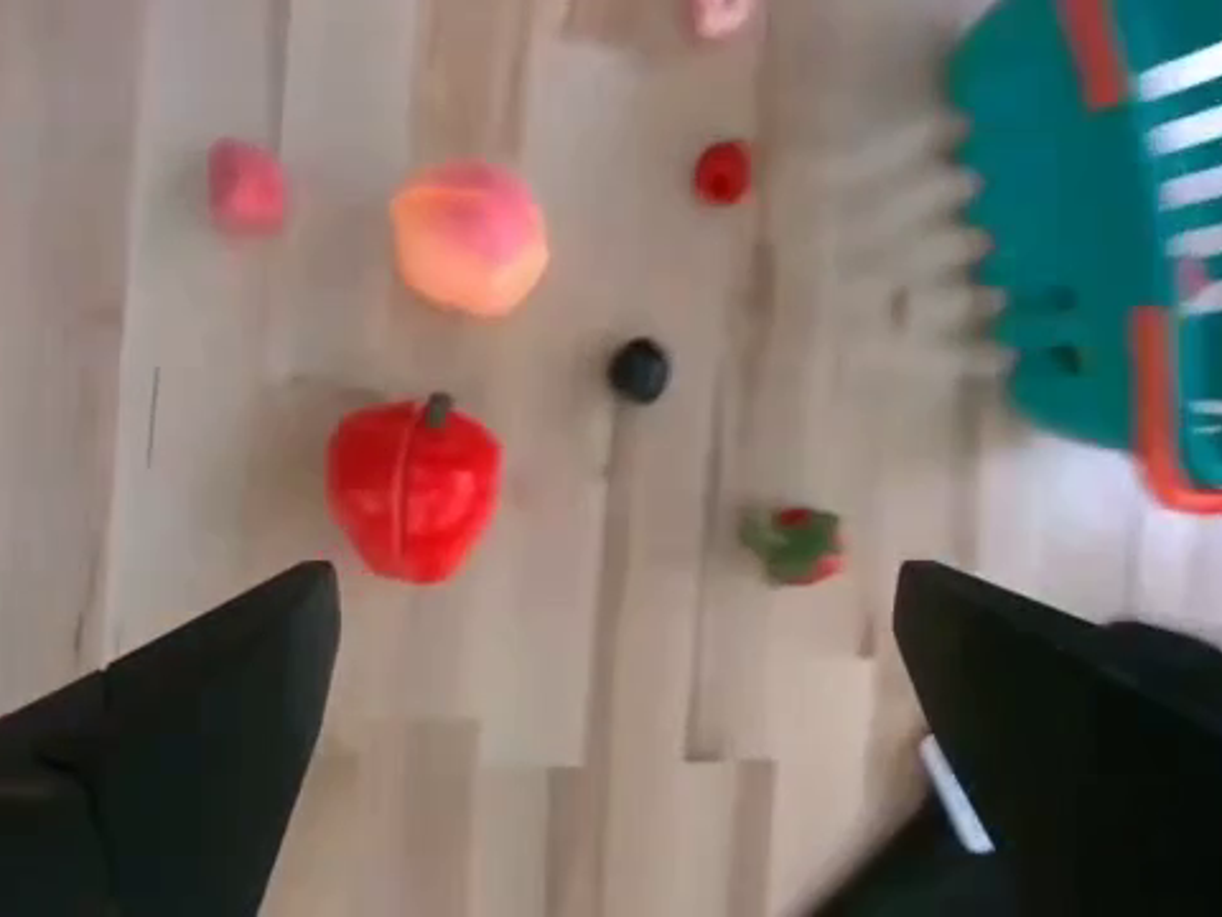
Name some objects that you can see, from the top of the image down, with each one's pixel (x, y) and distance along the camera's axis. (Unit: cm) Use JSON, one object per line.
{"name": "red raspberry", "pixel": [724, 169], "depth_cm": 31.8}
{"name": "pink fruit", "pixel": [245, 179], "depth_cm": 27.5}
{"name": "peach", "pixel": [472, 238], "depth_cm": 26.8}
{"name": "black berry", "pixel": [640, 370], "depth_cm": 31.0}
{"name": "red bell pepper", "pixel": [413, 487], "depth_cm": 26.3}

